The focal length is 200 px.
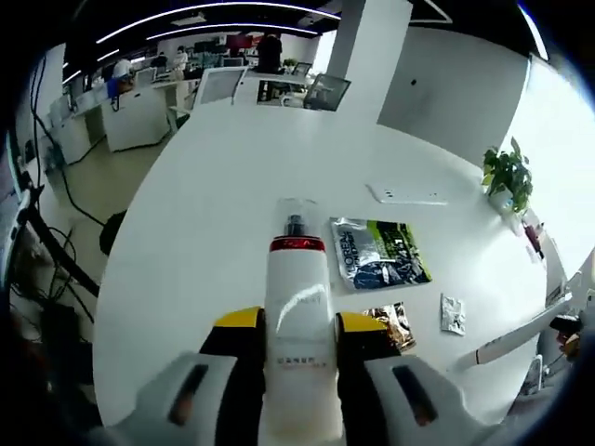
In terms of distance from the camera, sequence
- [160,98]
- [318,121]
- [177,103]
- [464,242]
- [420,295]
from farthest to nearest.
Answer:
[177,103] → [160,98] → [318,121] → [464,242] → [420,295]

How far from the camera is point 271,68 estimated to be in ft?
7.584

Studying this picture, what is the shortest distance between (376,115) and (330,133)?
8.384 ft

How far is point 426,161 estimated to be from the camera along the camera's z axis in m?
0.648

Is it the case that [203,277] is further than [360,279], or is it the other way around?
[360,279]

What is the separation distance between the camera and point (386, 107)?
9.287 feet

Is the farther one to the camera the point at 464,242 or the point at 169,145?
the point at 169,145

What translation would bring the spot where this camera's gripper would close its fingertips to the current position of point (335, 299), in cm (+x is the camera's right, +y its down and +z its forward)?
(4.1, 3.5, 8.2)

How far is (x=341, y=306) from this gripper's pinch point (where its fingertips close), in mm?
101

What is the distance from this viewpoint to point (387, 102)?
2773 mm

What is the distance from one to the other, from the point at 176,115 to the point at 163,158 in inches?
56.84

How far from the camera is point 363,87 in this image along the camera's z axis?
6.927 ft

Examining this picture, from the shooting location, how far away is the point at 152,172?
297 millimetres

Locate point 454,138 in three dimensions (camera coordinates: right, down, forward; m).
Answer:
(2.040, -1.126, 1.838)

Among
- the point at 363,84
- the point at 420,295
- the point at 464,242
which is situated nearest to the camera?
the point at 420,295

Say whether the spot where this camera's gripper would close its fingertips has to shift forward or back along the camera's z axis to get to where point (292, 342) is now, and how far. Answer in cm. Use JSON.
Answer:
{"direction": "back", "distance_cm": 4.2}

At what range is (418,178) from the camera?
490 millimetres

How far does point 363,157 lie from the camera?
48.8 centimetres

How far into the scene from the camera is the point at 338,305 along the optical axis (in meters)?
0.203

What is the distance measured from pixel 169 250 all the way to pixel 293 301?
0.194m

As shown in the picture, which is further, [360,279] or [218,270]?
[360,279]

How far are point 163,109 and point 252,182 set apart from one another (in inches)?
89.11

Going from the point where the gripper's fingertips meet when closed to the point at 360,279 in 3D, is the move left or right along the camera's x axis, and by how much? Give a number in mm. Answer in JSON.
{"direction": "right", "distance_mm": 75}

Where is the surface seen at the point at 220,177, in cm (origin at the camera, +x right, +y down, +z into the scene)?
(-13.9, -7.9, 31.5)

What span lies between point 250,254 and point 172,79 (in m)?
2.378

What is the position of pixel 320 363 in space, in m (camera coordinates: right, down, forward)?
(0.009, 0.068, 0.077)

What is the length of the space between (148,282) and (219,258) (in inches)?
3.80
